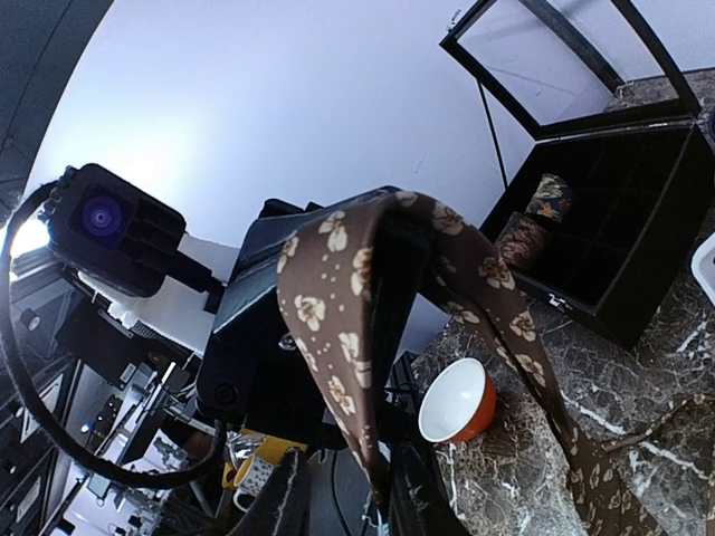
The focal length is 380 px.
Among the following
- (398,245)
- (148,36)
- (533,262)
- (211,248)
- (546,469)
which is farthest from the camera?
(148,36)

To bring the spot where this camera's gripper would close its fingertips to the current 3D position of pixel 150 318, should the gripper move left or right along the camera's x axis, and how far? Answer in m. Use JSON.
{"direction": "left", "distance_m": 0.082}

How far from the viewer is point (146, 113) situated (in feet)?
2.034

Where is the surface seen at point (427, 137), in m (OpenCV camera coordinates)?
(0.146, -0.237, 0.656)

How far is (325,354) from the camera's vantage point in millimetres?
84

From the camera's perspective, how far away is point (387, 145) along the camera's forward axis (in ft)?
2.161

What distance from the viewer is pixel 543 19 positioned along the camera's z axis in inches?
21.65

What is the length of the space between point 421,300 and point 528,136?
385 mm

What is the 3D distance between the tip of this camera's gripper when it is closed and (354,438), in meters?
0.019

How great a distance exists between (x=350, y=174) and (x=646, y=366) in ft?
1.798

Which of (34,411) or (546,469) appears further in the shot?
(546,469)

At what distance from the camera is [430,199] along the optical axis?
77mm

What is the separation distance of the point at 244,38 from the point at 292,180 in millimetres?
284

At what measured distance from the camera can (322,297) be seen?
0.082 meters

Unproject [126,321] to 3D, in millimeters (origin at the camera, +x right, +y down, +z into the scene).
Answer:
(-90, 21, 138)

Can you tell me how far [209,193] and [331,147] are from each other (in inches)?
9.46

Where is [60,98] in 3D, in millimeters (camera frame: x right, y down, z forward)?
(-604, -360, 597)

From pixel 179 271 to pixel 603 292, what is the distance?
403mm

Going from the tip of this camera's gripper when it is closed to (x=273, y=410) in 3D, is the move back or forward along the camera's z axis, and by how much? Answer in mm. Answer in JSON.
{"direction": "forward", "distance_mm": 37}

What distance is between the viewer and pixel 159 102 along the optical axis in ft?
2.020

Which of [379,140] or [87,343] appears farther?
[87,343]

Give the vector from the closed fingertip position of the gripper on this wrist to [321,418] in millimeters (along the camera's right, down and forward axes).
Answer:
(-10, 5, 44)

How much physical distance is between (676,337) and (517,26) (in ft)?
1.925

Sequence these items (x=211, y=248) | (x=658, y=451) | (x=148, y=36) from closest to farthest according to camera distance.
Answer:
(x=211, y=248), (x=658, y=451), (x=148, y=36)

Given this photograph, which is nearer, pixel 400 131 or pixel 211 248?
pixel 211 248

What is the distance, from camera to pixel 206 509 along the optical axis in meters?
2.977

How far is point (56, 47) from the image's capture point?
200.0 centimetres
